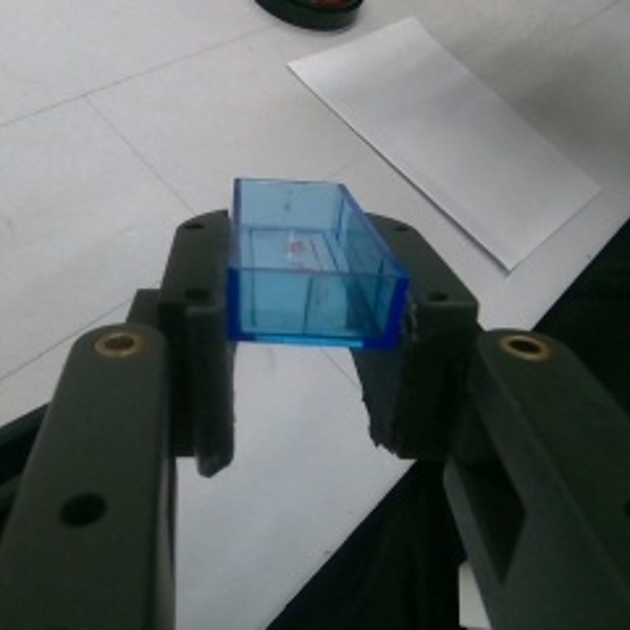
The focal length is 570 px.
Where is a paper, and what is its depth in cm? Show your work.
Pixel: (408, 98)
Edge pixels: (350, 43), (556, 230)
Size in pixels = sqrt((556 - 350)^2 + (230 - 43)^2) = 278 px
Real size: about 14.7 cm
Depth = focal length * real size / size in pixels = 570 * 14.7 / 278 = 30.1 cm
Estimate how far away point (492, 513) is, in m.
0.078
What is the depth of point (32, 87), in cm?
23.8
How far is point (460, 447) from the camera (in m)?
0.087
